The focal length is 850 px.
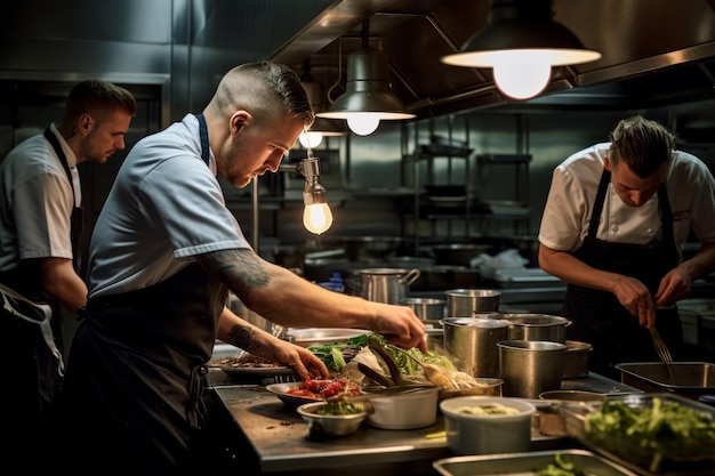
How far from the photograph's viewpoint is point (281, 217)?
734cm

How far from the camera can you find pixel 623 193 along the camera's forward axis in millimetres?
3514

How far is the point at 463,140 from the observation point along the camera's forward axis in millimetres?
7871

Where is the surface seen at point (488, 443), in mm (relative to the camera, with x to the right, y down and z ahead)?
(290, 456, 1886)

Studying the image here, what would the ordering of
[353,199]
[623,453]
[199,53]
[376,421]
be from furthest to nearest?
[353,199] → [199,53] → [376,421] → [623,453]

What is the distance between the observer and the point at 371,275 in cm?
372

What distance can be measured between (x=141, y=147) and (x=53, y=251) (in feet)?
4.78

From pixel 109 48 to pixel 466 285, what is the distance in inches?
121

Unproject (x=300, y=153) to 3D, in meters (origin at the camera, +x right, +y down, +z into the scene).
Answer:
(-0.47, -0.70, 7.01)

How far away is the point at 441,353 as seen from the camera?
288cm

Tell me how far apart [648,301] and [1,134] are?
4.72 metres

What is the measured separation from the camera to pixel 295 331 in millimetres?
3418

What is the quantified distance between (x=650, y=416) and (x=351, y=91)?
6.14 feet

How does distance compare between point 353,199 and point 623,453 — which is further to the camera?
point 353,199

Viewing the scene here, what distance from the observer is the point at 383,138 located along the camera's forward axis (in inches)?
300

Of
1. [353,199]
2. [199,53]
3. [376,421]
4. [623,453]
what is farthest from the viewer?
[353,199]

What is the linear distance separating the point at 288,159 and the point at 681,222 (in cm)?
366

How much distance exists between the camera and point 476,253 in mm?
6488

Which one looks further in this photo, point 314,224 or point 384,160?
point 384,160

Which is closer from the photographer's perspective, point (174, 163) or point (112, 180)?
point (174, 163)

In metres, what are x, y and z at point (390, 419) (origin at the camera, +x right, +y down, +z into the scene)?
(0.08, 0.45, 2.12)

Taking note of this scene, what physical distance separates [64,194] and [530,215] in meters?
4.93

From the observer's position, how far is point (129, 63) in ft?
20.3
